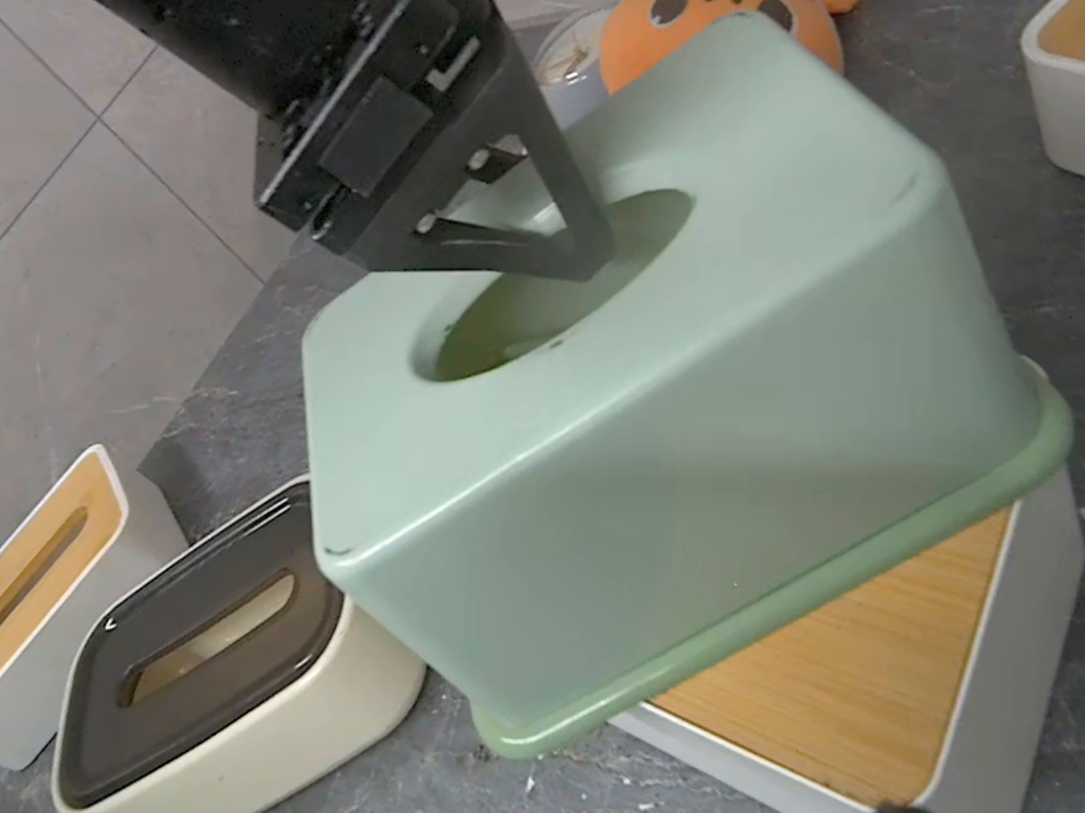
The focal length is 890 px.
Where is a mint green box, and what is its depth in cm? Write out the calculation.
Pixel: (614, 469)
Edge pixels: (319, 558), (958, 213)
Size in pixels = √((958 − 319)² + (558 − 213)²) = 726 px
Physical size ≈ 15.6 cm
Depth = focal length × physical size / size in pixels = 890 × 15.6 / 726 = 19.1 cm
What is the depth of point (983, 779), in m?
0.240
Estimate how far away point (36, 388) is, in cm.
73.5
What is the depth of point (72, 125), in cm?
72.8
